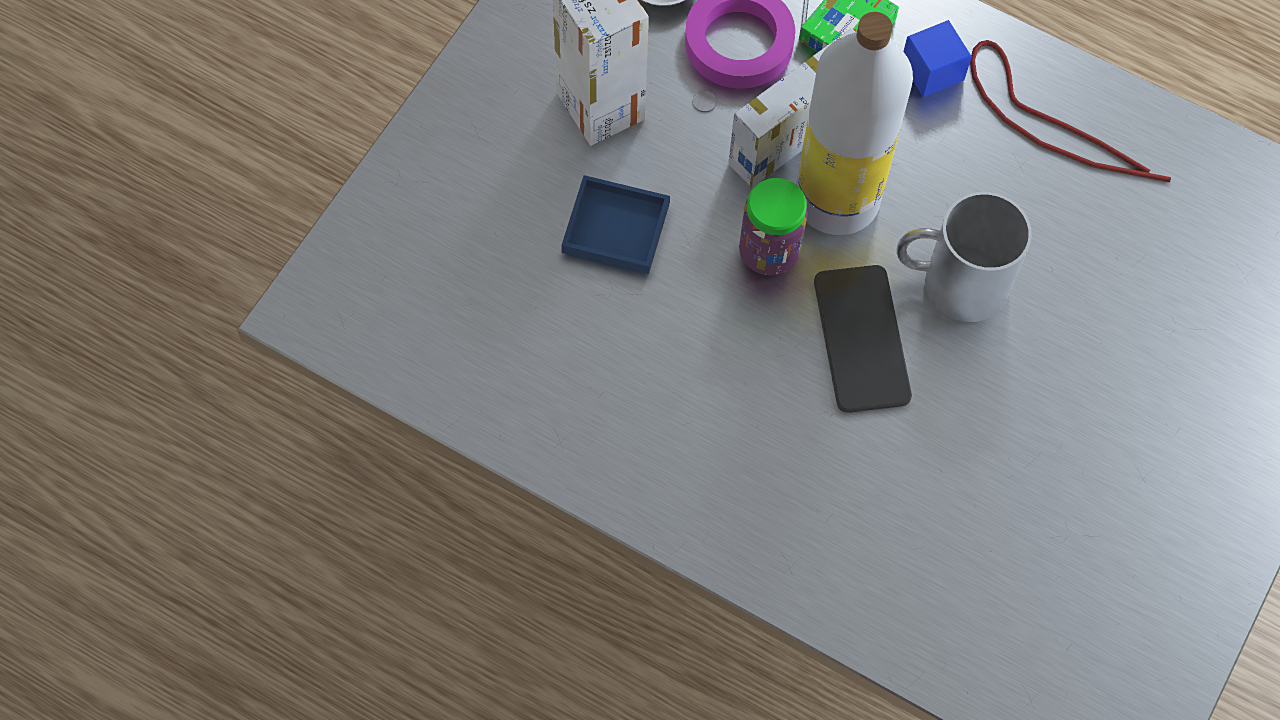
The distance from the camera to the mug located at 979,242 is 1.99 m.
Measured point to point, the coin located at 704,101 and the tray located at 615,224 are 0.17 m apart.
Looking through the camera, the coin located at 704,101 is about 2.07 m away.
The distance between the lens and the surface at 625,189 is 2.01 m.
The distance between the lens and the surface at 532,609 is 2.49 m.
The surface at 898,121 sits 1.85 m from the camera.
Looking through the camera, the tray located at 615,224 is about 2.01 m away.
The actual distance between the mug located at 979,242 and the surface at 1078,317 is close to 0.12 m.
